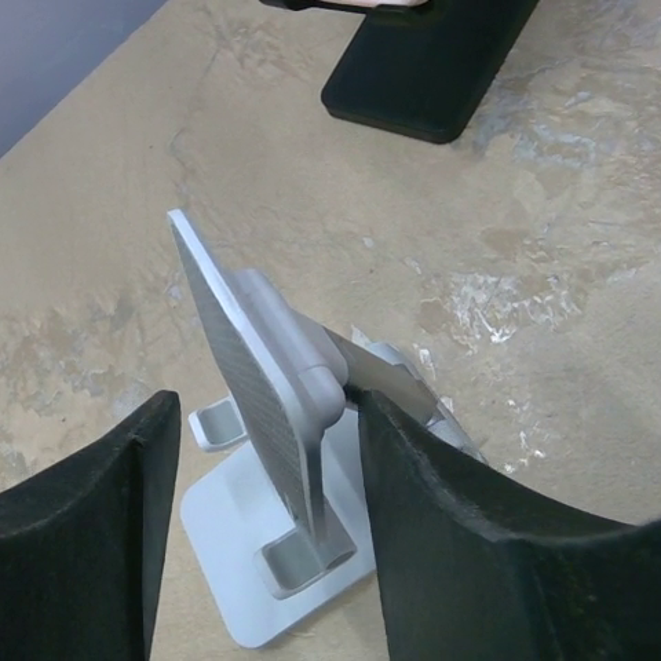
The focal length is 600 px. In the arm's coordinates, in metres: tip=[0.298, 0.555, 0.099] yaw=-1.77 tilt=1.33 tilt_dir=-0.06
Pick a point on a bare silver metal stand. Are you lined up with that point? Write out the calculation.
Bare silver metal stand: pixel (259, 373)
Where the gripper would land if lowered vertically: (381, 459)
Gap right in the picture ≈ 0.019 m (measured parallel to the ground, though from here the point appears left of the landing spot)
Gap up in the picture ≈ -0.007 m (measured parallel to the ground, though from here the point appears above the landing spot)
Picture right, in the arm's axes = (cos(yaw), sin(yaw)) = (cos(-1.77), sin(-1.77)) = (-0.198, -0.980)
Picture up, in the arm's axes = (-sin(yaw), cos(yaw)) = (0.980, -0.198)
Move = gap right × picture right + gap up × picture up = 0.019 × (-0.198, -0.980) + (-0.007) × (0.980, -0.198) = (-0.011, -0.017) m
New position = tip + move = (0.298, 0.555) + (-0.011, -0.017) = (0.287, 0.538) m
Length of the move = √((-0.011)² + (-0.017)²) = 0.02025 m
Lined up (within 0.02 m)? 0.02025 ≥ 0.02, so no
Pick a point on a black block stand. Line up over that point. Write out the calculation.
Black block stand: pixel (431, 70)
Where the gripper would land if lowered vertically: (381, 459)
Gap right in the picture ≈ 0.038 m
Gap up in the picture ≈ 0.156 m
Picture right, in the arm's axes = (cos(yaw), sin(yaw)) = (cos(-1.77), sin(-1.77)) = (-0.198, -0.980)
Picture up, in the arm's axes = (-sin(yaw), cos(yaw)) = (0.980, -0.198)
Move = gap right × picture right + gap up × picture up = 0.038 × (-0.198, -0.980) + 0.156 × (0.980, -0.198) = (0.145, -0.068) m
New position = tip + move = (0.298, 0.555) + (0.145, -0.068) = (0.443, 0.487) m
Length of the move = √(0.145² + (-0.068)²) = 0.160 m
Already lined up (within 0.02 m)? 0.160 ≥ 0.02, so no
